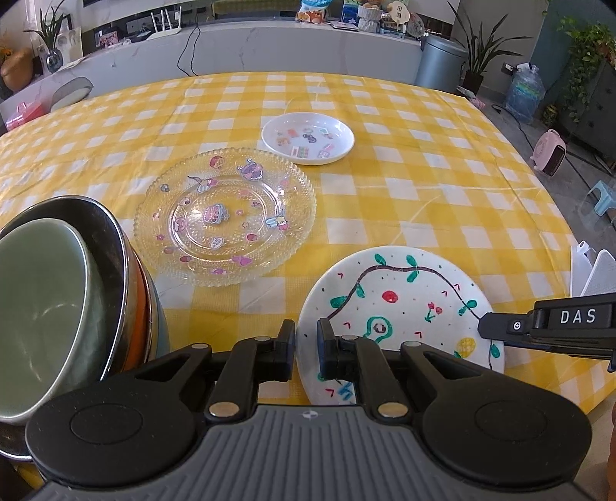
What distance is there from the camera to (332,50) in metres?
1.24

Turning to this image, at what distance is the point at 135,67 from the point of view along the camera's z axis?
1.15 metres

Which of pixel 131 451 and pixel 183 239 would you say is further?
pixel 183 239

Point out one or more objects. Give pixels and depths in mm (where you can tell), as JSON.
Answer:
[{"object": "clear glass plate", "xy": [225, 215]}, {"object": "small white plate", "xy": [307, 138], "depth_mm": 288}, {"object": "white painted plate", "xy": [398, 320], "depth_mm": 175}]

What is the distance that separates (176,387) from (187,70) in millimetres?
1711

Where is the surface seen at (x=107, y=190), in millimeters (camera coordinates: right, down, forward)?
(-201, -68, 232)

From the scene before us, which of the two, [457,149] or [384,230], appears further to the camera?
[457,149]

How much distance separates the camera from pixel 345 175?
26.1cm

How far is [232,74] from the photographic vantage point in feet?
1.33

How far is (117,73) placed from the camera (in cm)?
113.4

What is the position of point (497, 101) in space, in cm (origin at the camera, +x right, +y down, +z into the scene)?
(143.6, -118.1, 159.4)

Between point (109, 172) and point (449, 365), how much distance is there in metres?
0.34

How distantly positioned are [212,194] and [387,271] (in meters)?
0.15

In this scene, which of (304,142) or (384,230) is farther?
(304,142)

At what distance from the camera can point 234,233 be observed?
0.692ft

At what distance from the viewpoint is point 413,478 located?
1.49 inches

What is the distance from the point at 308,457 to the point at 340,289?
0.14 metres

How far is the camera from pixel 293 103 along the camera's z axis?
13.47 inches
